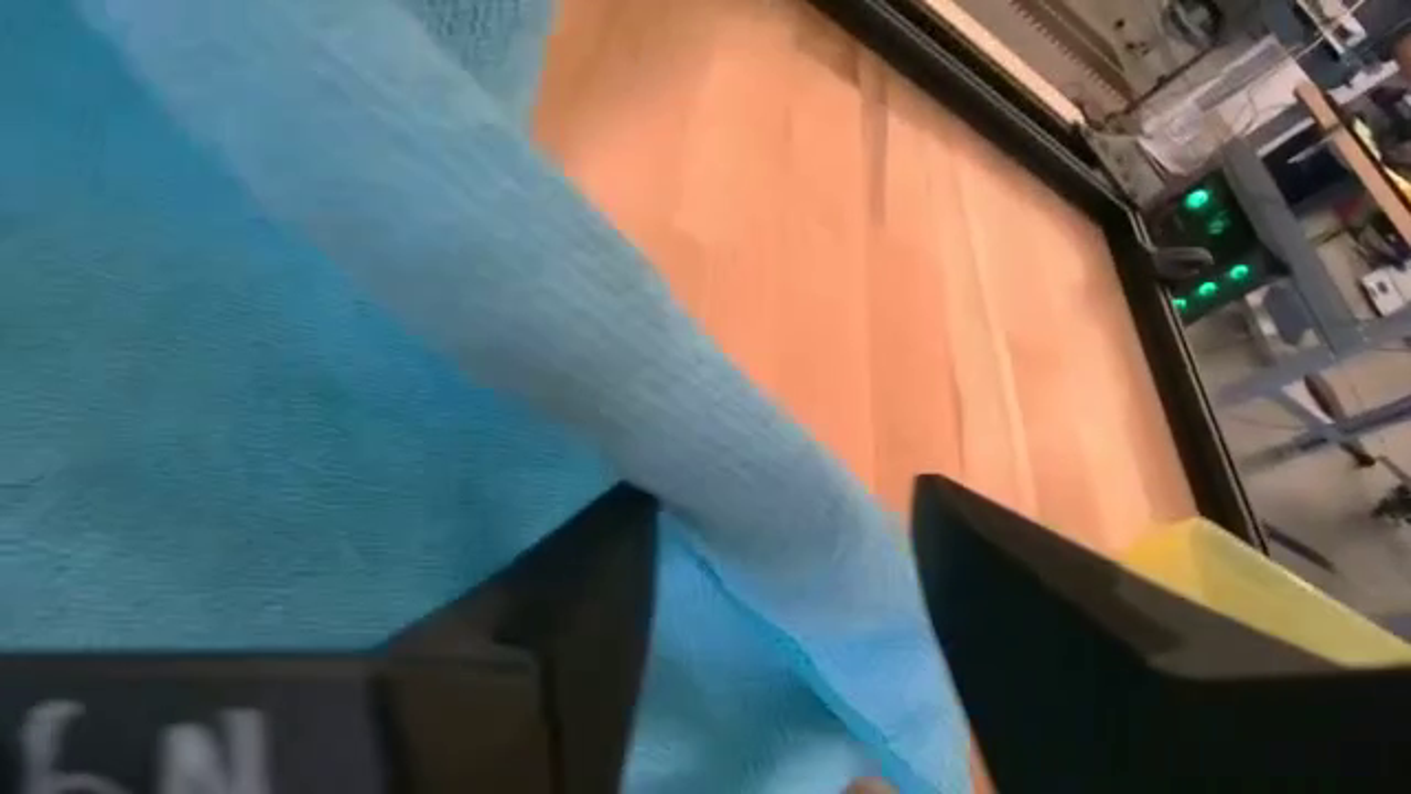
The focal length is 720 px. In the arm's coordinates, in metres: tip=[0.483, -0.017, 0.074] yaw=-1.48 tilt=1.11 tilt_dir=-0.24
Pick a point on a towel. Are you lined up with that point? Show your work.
Towel: pixel (728, 508)
Going straight down, the gripper lands at: (779, 519)
Offset right in the picture ≈ -0.011 m
Offset up in the picture ≈ -0.002 m
Picture right, in the arm's axes = (cos(yaw), sin(yaw)) = (cos(-1.48), sin(-1.48)) = (0.091, -0.996)
Picture up, in the arm's axes = (-sin(yaw), cos(yaw)) = (0.996, 0.091)
Move = offset right × picture right + offset up × picture up = -0.011 × (0.091, -0.996) + (-0.002) × (0.996, 0.091) = (-0.003, 0.011) m
Goal = tip + move = (0.483, -0.017) + (-0.003, 0.011) = (0.480, -0.006) m
Distance to move = √((-0.003)² + 0.011²) = 0.011 m
Lined up (within 0.02 m)? 0.011 < 0.02, so yes
